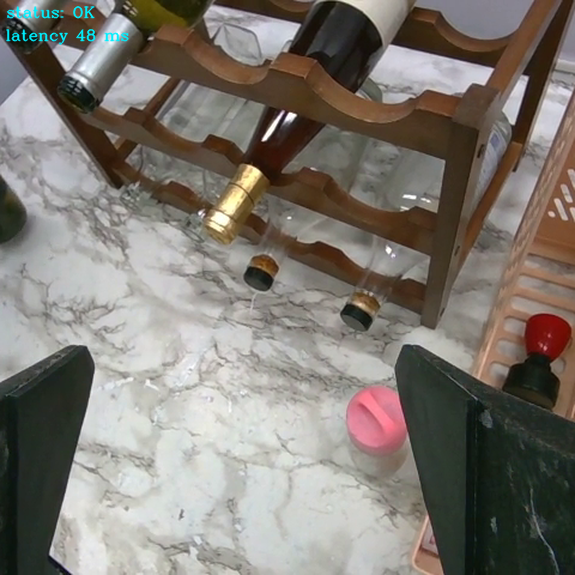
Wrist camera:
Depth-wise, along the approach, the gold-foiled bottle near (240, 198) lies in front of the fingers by 10 in.
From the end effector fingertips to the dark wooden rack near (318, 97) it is 9 in.
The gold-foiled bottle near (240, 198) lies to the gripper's left.
